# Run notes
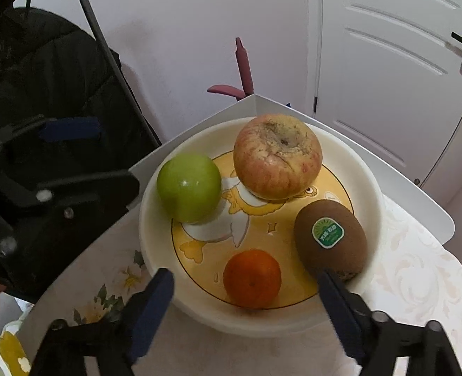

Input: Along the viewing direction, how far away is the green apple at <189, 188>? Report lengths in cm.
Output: 15.9 centimetres.
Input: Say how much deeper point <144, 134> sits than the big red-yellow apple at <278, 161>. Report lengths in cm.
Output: 32.0 centimetres.
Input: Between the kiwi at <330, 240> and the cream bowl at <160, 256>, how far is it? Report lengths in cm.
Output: 12.1 centimetres.
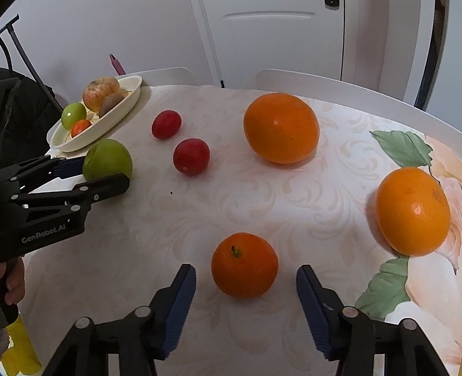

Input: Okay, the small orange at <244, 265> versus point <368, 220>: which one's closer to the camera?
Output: The small orange at <244, 265>.
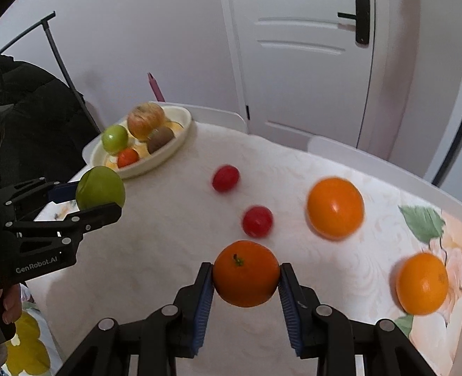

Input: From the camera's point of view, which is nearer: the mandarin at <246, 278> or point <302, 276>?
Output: The mandarin at <246, 278>.
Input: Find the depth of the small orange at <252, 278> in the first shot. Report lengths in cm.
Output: 12.0 centimetres.
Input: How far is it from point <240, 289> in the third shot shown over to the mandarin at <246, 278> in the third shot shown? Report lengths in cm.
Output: 0.6 centimetres.
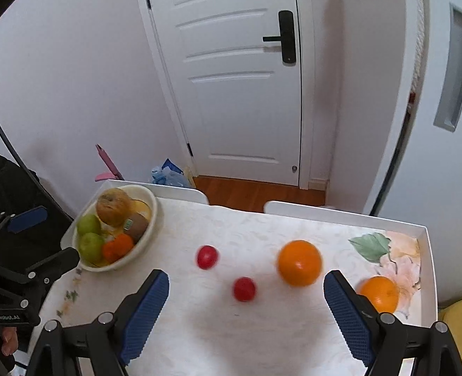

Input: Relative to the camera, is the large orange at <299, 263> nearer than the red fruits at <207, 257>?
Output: Yep.
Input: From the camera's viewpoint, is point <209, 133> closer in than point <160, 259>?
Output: Nope.
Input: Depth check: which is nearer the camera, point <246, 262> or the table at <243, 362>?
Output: The table at <243, 362>.
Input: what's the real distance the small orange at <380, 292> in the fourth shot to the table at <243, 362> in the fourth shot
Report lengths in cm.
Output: 18.1 centimetres.
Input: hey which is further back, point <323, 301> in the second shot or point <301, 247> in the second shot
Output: Point <301, 247> in the second shot.
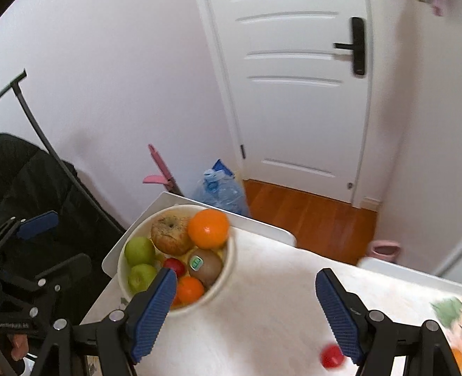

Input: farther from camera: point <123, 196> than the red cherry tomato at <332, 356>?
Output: Yep.
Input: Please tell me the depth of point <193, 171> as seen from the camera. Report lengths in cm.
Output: 118.0 centimetres.
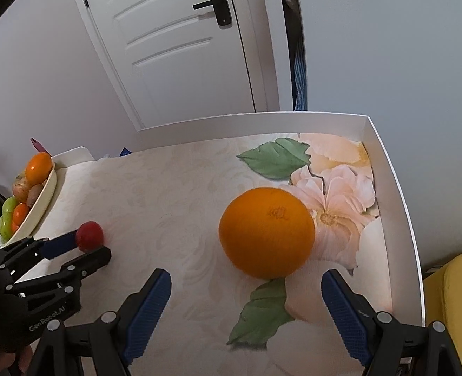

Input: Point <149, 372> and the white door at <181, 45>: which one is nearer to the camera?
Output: Point <149, 372>.
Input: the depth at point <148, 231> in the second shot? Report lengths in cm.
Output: 15.7 centimetres.
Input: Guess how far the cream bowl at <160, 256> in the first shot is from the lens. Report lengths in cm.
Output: 15.0 centimetres.
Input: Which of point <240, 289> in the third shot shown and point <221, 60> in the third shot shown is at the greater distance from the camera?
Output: Point <221, 60> in the third shot shown.
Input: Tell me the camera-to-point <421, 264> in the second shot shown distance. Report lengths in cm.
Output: 9.5 centimetres.
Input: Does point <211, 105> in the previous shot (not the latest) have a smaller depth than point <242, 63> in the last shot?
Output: Nope.
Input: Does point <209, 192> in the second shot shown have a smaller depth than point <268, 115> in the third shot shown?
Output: Yep.
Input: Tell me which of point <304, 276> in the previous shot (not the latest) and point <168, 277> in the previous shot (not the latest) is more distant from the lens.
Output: Point <304, 276> in the previous shot (not the latest).
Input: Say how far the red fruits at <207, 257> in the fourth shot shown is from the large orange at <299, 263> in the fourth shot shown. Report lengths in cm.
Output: 12.7 centimetres.
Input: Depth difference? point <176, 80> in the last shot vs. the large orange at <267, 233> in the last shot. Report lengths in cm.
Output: 95.0 centimetres.
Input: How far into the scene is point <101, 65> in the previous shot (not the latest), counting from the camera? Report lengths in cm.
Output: 59.2 centimetres.
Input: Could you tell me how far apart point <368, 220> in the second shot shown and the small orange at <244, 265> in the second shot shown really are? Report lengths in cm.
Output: 9.5 centimetres.
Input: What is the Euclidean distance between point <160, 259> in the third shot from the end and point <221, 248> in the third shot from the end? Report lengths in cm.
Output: 10.3 centimetres.
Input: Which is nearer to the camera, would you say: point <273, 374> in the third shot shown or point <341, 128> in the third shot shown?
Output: Point <273, 374> in the third shot shown.
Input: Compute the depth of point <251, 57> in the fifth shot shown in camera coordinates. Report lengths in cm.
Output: 96.2 centimetres.
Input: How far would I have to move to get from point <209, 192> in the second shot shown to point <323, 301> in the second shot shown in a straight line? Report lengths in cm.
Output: 11.9 centimetres.
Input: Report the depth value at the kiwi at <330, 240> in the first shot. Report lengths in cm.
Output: 12.0 centimetres.
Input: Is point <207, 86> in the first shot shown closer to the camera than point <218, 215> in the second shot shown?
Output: Nope.
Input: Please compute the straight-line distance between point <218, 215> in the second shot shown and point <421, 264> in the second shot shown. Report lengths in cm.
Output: 15.2 centimetres.
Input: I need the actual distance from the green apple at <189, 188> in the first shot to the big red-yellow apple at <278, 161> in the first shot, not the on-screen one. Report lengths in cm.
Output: 6.7 centimetres.
